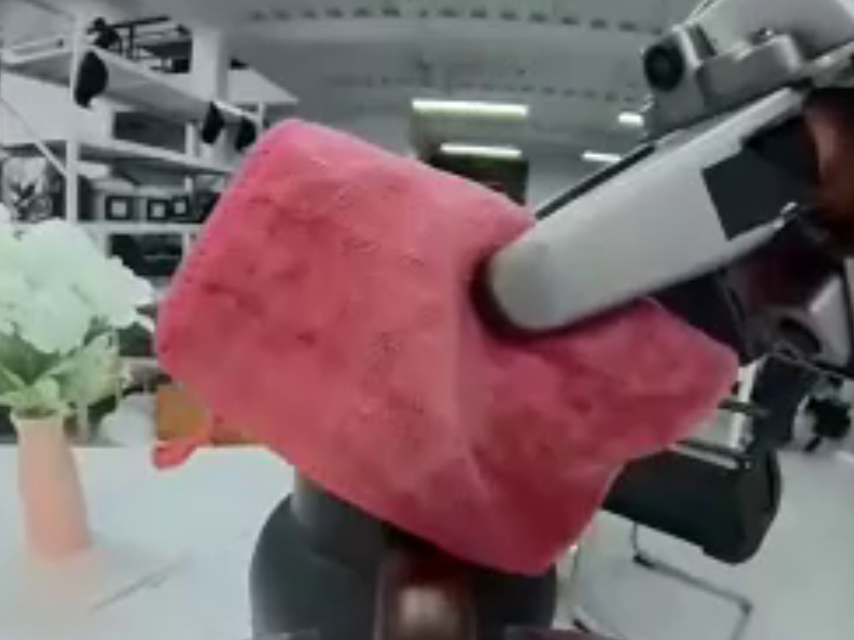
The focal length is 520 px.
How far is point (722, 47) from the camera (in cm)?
15.2
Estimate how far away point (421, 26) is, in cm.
391.7
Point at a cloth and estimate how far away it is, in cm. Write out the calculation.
Pixel: (320, 323)
Opposite edges: (217, 210), (613, 474)
Size in the image = sqrt((613 - 217)**2 + (474 - 210)**2) = 476 px
True size ~ 12.7 cm
Distance = focal length * true size / size in the image = 520 * 12.7 / 476 = 13.9 cm
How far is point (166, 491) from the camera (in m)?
0.542
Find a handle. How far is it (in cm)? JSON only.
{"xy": [428, 613], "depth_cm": 12.6}
